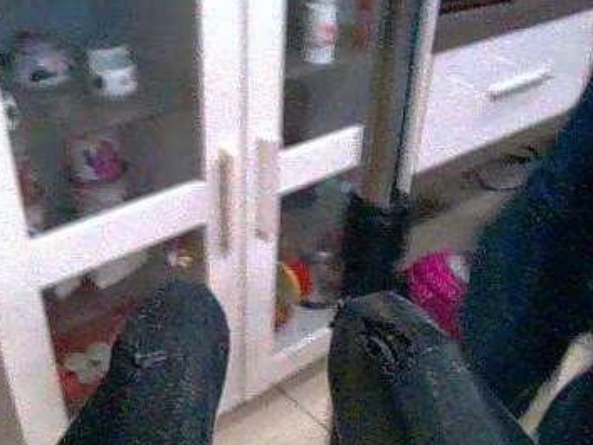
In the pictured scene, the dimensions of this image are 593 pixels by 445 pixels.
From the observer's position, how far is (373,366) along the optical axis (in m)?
0.08

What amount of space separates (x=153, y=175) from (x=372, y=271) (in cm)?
60.5

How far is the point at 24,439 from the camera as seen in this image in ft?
2.58

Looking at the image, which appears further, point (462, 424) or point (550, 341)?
point (550, 341)

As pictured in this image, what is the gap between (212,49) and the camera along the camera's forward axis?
2.521 ft

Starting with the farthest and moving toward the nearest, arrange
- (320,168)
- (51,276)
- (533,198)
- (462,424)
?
1. (320,168)
2. (51,276)
3. (533,198)
4. (462,424)

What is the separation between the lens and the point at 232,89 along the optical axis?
80.9 centimetres

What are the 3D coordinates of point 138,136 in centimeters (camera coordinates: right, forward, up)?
(-19.7, 84.7, 10.7)

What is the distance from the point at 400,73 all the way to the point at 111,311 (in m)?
0.70

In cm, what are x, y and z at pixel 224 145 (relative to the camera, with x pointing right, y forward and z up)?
(-8.8, 83.1, 9.3)

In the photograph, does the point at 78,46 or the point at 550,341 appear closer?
the point at 550,341

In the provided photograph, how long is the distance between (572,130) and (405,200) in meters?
0.11

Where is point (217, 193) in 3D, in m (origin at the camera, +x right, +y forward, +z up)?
(-0.100, 0.856, 0.035)

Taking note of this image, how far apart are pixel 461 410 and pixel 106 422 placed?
0.04 m

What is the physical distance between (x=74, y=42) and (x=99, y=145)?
15.0 centimetres

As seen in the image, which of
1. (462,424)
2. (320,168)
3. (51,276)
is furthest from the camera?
(320,168)

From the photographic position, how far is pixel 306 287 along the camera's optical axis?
1143 millimetres

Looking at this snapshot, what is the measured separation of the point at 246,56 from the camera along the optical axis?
80.2 centimetres

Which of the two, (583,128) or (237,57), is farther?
(237,57)

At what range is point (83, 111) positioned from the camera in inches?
30.76

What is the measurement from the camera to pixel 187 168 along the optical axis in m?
0.84

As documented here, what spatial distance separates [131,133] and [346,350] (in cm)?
78.8

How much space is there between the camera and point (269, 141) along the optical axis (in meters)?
0.87
